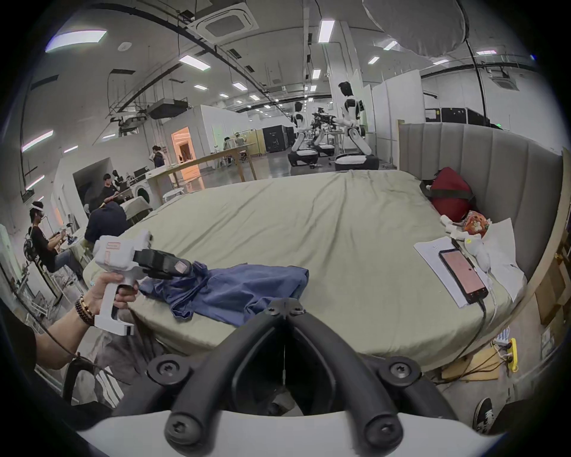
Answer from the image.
> I want to know how far the spot at (266,288) is from the camera. A rough figure will do.
roughly 27 cm
> For this image, is the camera closer to the spot at (289,108) or not, when compared with the spot at (341,161)? Return a boolean.
false
> Which one is closer to the lens, the spot at (260,169) or the spot at (375,270), in this image?
the spot at (375,270)
> How far is the spot at (263,96) from where the picture was taken? A rough figure will do.
roughly 645 cm
> the camera and the spot at (240,288) less than 60 cm apart? Return a boolean.
true
> What is the distance between the spot at (266,288) and the spot at (375,270), measured point to point? A rough figure will do.
roughly 24 cm
